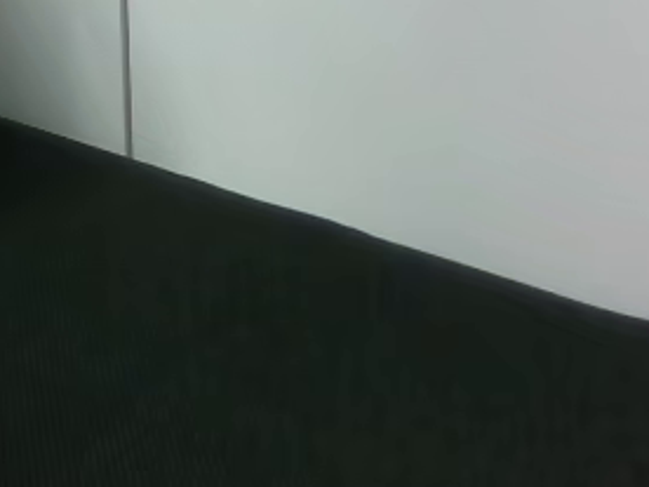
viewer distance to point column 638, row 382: 37.8 cm.
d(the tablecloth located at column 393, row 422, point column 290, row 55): 14.5 cm.
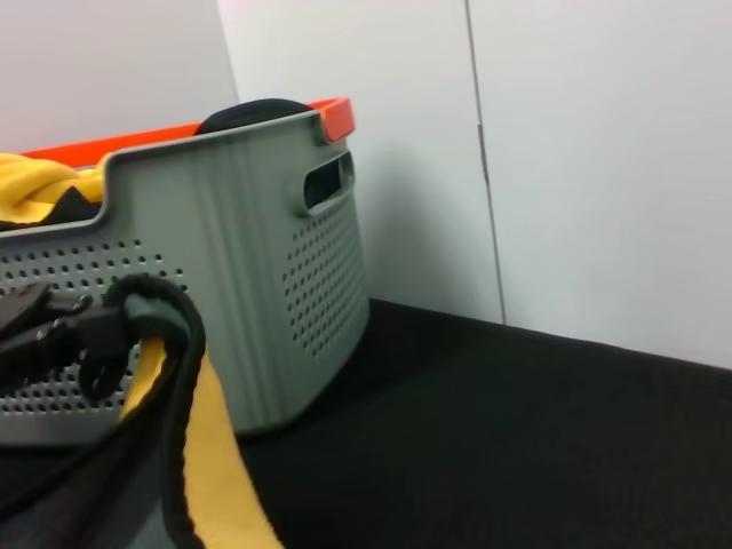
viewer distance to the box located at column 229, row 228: 40.2 cm.
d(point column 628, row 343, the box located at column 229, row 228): 29.0 cm.
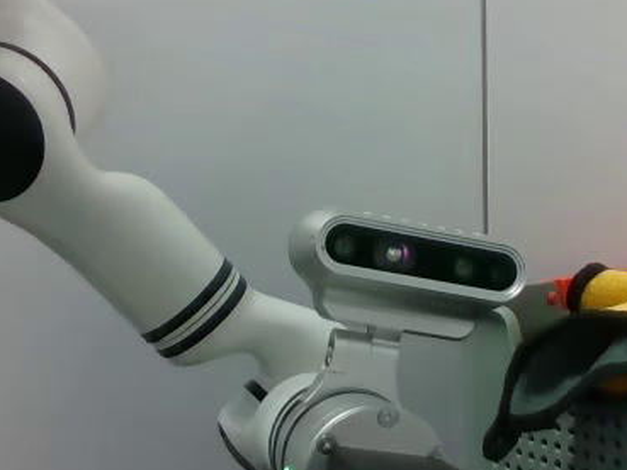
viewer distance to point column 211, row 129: 75.9 cm.
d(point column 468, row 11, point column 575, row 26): 7.9 cm.
